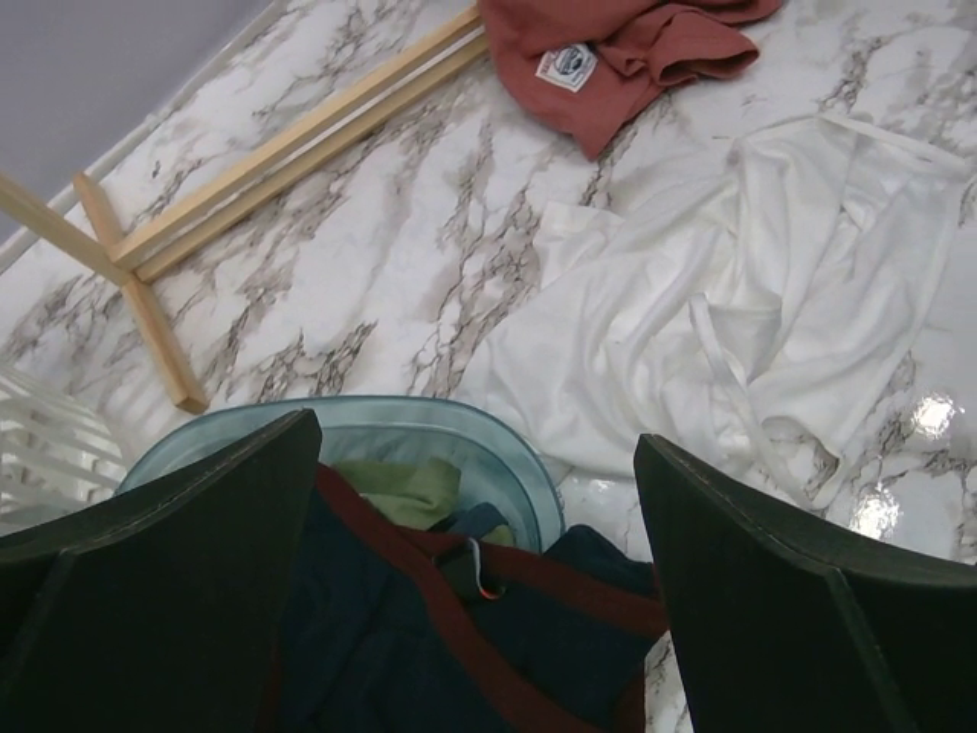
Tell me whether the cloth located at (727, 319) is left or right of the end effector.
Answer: From what I can see, right.
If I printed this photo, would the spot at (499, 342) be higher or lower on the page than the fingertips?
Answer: The spot at (499, 342) is higher in the photo.
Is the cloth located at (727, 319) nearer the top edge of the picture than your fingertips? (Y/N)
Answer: Y.
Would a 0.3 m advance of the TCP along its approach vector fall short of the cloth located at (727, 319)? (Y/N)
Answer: N.
